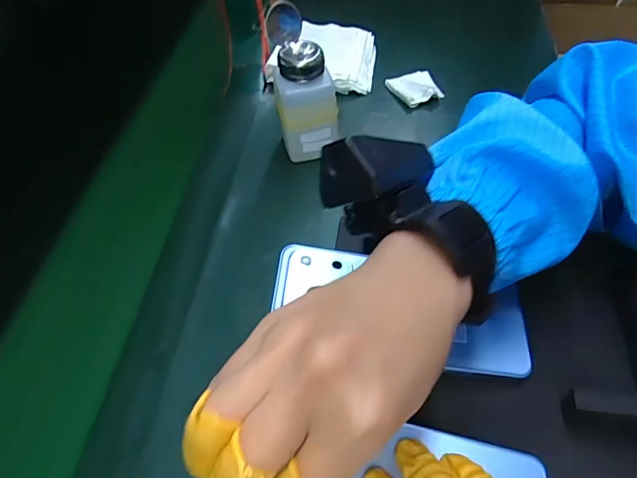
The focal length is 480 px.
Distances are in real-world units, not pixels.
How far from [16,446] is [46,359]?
0.239ft

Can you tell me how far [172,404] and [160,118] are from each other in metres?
0.327

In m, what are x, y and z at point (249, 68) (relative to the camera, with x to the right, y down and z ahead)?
(-0.074, -0.189, 0.563)

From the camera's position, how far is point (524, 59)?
111.2 cm

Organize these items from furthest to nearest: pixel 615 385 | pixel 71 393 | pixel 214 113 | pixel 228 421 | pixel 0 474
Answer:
1. pixel 214 113
2. pixel 71 393
3. pixel 0 474
4. pixel 615 385
5. pixel 228 421

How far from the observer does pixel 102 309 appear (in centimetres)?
47.6

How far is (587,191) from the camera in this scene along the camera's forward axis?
0.246 metres

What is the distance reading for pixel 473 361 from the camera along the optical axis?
0.913ft

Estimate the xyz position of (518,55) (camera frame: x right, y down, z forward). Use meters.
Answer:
(0.464, -0.417, 1.093)

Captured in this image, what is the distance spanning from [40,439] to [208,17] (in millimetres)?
439

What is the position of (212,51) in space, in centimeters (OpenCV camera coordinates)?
(-11.1, -20.0, 54.7)

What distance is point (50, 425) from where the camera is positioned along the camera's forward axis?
0.426 m

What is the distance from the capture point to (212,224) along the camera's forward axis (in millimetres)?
454

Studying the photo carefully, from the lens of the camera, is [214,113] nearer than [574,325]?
No

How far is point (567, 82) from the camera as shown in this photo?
0.293m

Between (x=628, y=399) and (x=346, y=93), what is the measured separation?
0.419 metres

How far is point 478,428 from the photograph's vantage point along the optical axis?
28.6 centimetres

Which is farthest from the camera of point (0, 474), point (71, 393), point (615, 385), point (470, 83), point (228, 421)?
point (470, 83)

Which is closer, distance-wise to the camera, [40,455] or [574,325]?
[574,325]

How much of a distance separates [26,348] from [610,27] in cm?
126.2

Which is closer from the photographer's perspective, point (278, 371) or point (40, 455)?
point (278, 371)

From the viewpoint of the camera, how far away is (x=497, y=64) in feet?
3.660

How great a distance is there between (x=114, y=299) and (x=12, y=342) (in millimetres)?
88
